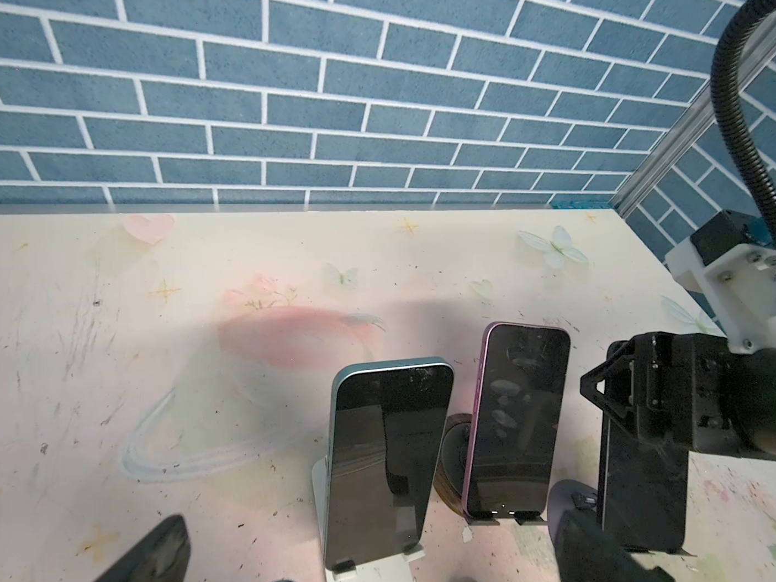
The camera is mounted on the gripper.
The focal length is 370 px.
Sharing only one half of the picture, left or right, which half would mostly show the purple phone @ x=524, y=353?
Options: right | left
right
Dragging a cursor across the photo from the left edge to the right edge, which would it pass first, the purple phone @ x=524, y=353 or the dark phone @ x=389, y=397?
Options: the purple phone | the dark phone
the dark phone
